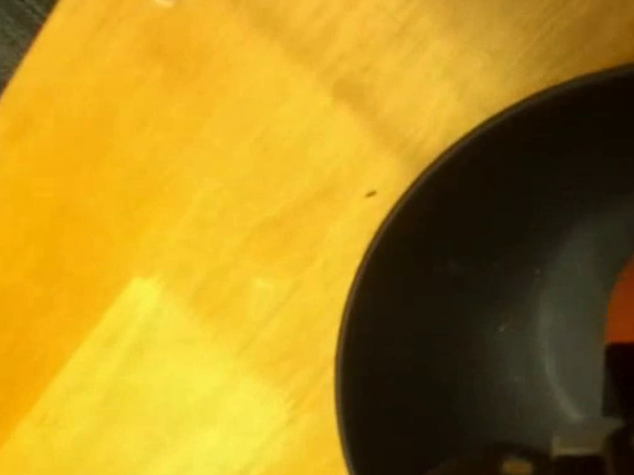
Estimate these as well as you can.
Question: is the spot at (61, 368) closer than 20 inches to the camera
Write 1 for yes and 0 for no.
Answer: 1

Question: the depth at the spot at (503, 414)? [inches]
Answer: ~10.6 inches.

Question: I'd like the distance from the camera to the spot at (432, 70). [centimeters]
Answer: ~25.8 centimeters.

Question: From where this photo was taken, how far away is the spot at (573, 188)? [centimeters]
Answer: ~23.1 centimeters.

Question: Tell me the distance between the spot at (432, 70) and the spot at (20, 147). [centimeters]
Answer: ~14.3 centimeters.

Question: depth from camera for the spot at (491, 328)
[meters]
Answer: ~0.261 meters.

